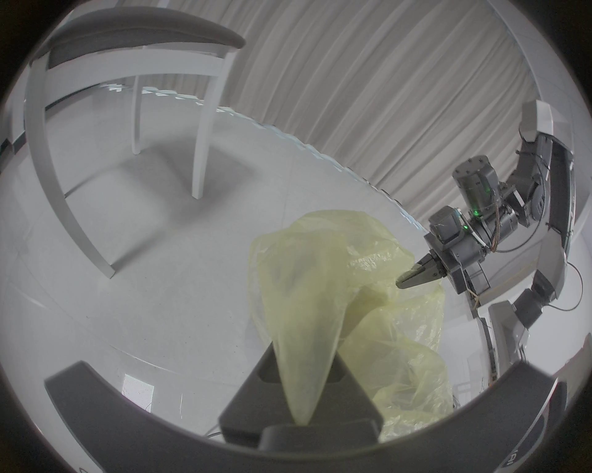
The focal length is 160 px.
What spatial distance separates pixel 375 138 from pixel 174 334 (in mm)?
1677

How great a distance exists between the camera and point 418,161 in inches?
48.10

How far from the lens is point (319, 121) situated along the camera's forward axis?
3.544ft

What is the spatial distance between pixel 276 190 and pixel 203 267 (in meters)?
0.453

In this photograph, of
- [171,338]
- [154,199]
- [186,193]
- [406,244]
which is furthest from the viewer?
[406,244]

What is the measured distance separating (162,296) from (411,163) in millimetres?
1912

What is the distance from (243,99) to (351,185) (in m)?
1.119

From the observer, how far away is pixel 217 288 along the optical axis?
0.344 m

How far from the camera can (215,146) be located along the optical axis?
665mm

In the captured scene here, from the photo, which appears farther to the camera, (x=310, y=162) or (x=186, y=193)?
(x=310, y=162)

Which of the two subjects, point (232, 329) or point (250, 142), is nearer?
point (232, 329)

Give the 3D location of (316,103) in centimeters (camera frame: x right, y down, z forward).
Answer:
(15.0, -101.4, 98.2)

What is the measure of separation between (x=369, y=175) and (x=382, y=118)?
0.552 metres

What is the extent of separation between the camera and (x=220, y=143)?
27.82 inches

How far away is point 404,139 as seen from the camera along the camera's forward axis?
1110 millimetres

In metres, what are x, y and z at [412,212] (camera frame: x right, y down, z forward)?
(1.380, -0.294, 1.642)

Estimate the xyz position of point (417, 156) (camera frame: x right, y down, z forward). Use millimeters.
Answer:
(1153, -771, 1195)

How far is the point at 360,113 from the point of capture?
1019 mm

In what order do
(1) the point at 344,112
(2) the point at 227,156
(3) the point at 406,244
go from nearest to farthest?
(2) the point at 227,156
(1) the point at 344,112
(3) the point at 406,244

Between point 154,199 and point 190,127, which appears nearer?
point 154,199

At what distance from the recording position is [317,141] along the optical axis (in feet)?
4.030

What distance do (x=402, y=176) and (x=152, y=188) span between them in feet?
6.123

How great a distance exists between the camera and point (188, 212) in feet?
1.351
